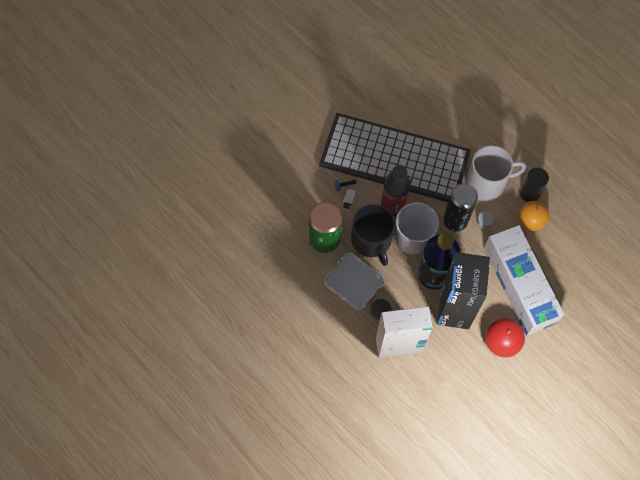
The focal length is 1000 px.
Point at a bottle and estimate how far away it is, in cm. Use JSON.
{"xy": [437, 260], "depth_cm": 189.9}
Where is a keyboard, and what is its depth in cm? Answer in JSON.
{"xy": [391, 148], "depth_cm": 212.9}
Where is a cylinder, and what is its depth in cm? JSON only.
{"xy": [534, 184], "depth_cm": 203.2}
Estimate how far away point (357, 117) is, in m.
2.174
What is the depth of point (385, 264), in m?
2.002
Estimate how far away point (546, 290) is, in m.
1.959
